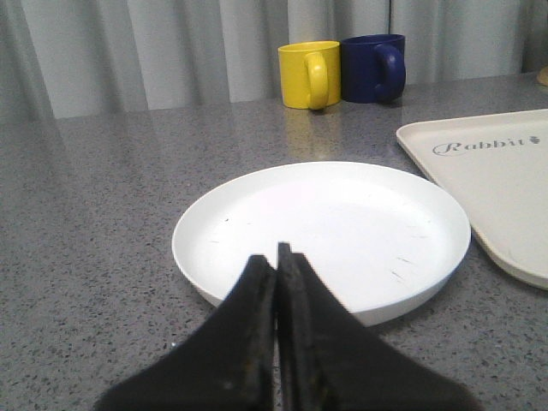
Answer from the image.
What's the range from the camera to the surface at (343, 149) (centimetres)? Around 44.0 centimetres.
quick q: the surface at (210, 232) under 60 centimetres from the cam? Yes
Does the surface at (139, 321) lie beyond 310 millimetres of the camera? No
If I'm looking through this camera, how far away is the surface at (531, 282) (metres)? Estimated at 0.217 metres.
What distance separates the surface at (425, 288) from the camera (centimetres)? I'd estimate 19.7 centimetres.
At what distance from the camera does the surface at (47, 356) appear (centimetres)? It's about 21.4 centimetres away.
